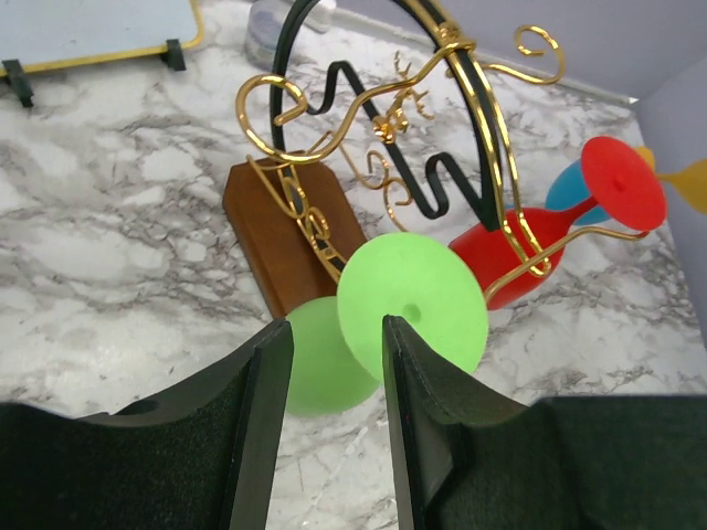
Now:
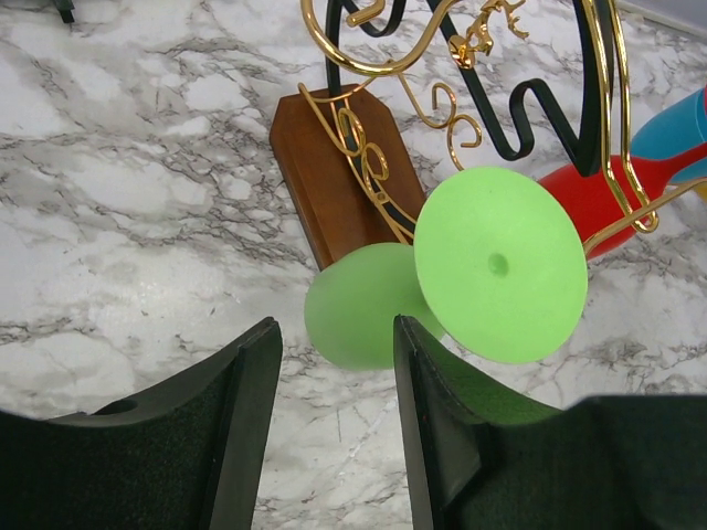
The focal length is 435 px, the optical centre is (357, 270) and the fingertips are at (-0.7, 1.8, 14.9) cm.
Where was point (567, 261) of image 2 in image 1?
[469, 306]
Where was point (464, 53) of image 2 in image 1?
[386, 130]
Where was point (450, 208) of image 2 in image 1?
[366, 268]
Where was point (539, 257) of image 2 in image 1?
[446, 305]
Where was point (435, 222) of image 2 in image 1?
[354, 281]
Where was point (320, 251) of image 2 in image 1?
[275, 305]
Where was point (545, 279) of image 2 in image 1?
[451, 323]
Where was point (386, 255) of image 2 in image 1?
[329, 307]
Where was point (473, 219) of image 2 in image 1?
[387, 277]
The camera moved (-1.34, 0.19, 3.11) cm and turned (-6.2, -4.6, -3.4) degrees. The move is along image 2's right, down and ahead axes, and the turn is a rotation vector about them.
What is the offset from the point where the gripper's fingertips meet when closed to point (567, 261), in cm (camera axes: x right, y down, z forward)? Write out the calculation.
Same point in image 1: (469, 306)
Lens distortion: small
Without the rotation = (469, 306) rotated by (6.2, 4.6, 3.4) degrees = (506, 267)
Parallax in x = 506 − 567 = -61 px
Pixels from centre = 506 − 357 = 149 px
Depth = (focal length × move right − pixels from centre × move ahead) / parallax = (435 × (-1.34) − 149 × 3.11) / (-61) = (-582.9 − 463.39) / (-61) = -1046.29 / (-61) = 17.2 cm
Right of the camera = (x − centre x) × depth / focal length = (567 − 357) × 17.2 / 435 = 8.3 cm
Down from the camera = (y − centre y) × depth / focal length = (261 − 270) × 17.2 / 435 = -0.4 cm
From the fingertips = (right, down, depth) − fingertips = (8.3, -0.4, 17.2) − (-0.7, 1.8, 14.9) = (9.0, -2.2, 2.3) cm
If I closed now, would that point be between the fingertips? no
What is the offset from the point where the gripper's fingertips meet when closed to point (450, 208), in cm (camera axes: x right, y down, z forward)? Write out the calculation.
Same point in image 1: (366, 268)
Lens distortion: small
Without the rotation = (366, 268) rotated by (6.2, 4.6, 3.4) degrees = (403, 222)
Parallax in x = 403 − 450 = -47 px
Pixels from centre = 403 − 357 = 46 px
Depth = (focal length × move right − pixels from centre × move ahead) / parallax = (435 × (-1.34) − 46 × 3.11) / (-47) = (-582.9 − 143.06) / (-47) = -725.96 / (-47) = 15.4 cm
Right of the camera = (x − centre x) × depth / focal length = (450 − 357) × 15.4 / 435 = 3.3 cm
Down from the camera = (y − centre y) × depth / focal length = (208 − 270) × 15.4 / 435 = -2.2 cm
From the fingertips = (right, down, depth) − fingertips = (3.3, -2.2, 15.4) − (-0.7, 1.8, 14.9) = (4.0, -4.0, 0.5) cm
If I closed now, would that point be between the fingertips? no
